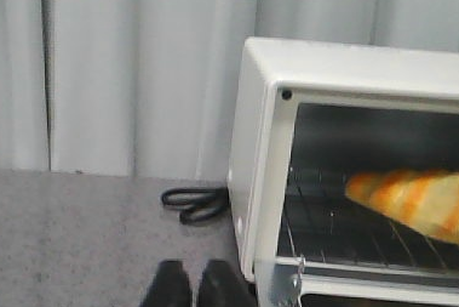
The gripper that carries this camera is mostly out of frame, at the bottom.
[INFO] the golden-orange croissant L-R distance from jaws: Right: 8 inches
